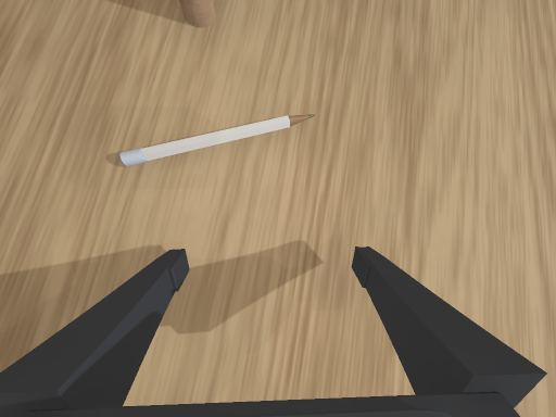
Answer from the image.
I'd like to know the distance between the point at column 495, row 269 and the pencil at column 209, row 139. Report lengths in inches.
Around 9.2 inches

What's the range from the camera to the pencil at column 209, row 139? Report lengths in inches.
Around 5.2 inches

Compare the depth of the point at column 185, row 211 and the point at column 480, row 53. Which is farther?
The point at column 480, row 53

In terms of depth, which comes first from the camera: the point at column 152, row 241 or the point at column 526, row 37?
The point at column 152, row 241

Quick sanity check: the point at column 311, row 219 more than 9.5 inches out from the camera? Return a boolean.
False

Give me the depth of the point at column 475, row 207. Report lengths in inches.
Around 6.3 inches

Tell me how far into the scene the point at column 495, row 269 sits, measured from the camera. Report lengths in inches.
Around 6.1 inches

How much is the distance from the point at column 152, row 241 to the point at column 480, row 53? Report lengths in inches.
Around 12.6 inches

